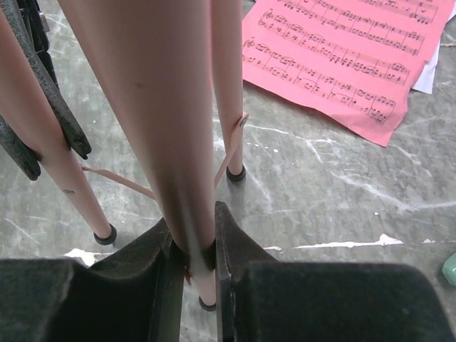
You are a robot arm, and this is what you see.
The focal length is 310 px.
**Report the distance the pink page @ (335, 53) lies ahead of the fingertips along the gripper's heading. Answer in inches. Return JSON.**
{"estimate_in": 9.9}

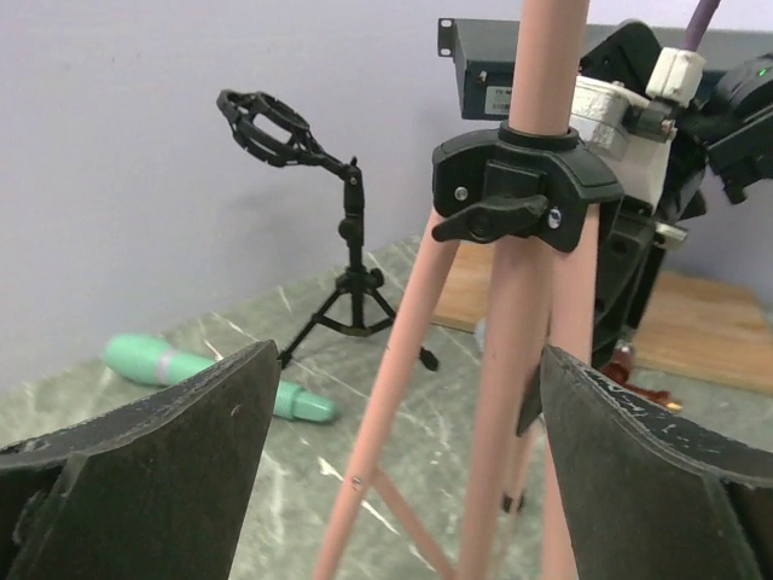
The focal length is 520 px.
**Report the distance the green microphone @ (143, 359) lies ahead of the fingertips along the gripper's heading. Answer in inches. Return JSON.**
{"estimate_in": 7.2}

